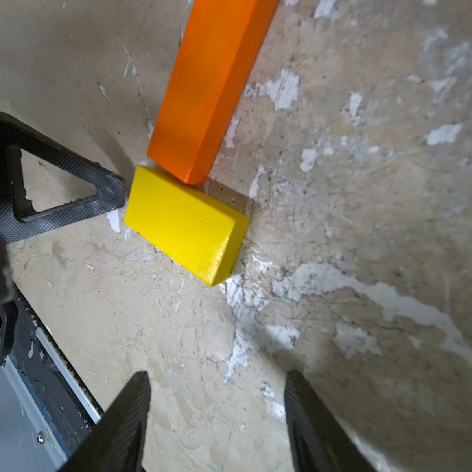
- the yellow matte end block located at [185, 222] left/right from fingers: Left 13 millimeters.
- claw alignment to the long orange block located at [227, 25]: Right 4 millimeters, then up 109 millimeters.
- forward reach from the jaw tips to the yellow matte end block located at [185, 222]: 43 millimeters.
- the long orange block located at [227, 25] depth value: 98 millimeters.
